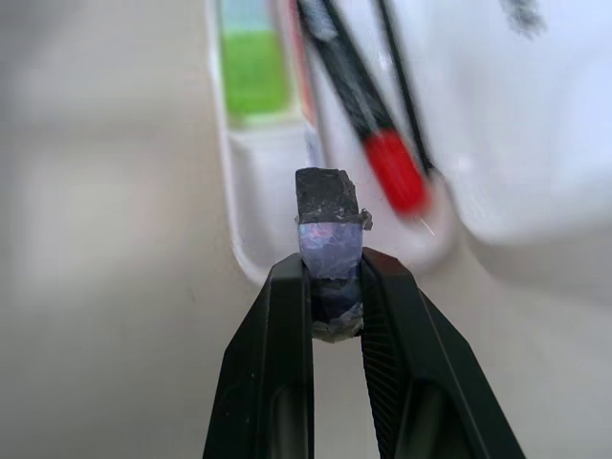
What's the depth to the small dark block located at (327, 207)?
As far as I can tell, the small dark block located at (327, 207) is 92 mm from the camera.

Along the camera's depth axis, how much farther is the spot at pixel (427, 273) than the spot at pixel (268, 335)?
How much farther the spot at pixel (427, 273) is than the spot at pixel (268, 335) from the camera: 81 mm.

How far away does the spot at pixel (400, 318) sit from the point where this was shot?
Measured from the camera, the spot at pixel (400, 318) is 68 mm away.

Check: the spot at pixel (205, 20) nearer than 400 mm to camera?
Yes

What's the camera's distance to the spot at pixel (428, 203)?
Along the camera's viewing axis, the spot at pixel (428, 203) is 152 mm out.

